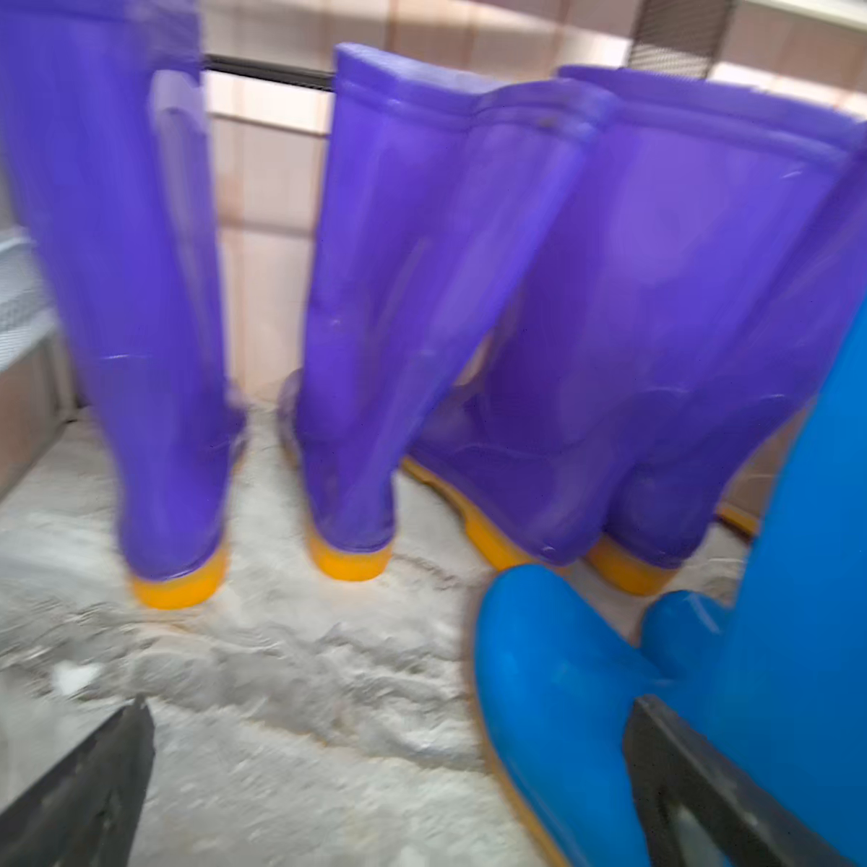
Query: Is the purple rain boot near (90, 70) positioned to the left or right of the gripper in this frame?
Result: Left
Query: alignment move for the glossy purple rubber boot near (716, 164)? Answer in cm. No need to be exact.
Result: Right: 14 centimetres / up: 9 centimetres
Query: What up/down adjustment of the end effector, in its own frame, centers it on the purple rain boot near (90, 70)? Answer in cm. No need to be exact.
Result: Up: 11 centimetres
